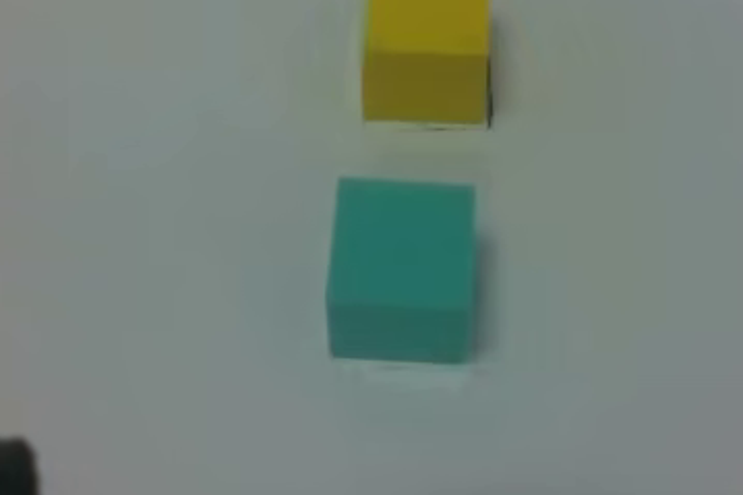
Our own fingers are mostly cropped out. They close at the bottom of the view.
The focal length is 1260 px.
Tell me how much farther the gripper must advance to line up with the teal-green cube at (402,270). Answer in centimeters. 21.5 centimetres.
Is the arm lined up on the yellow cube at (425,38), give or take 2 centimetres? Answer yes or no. No.
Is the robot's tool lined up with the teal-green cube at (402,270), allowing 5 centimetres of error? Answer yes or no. No.
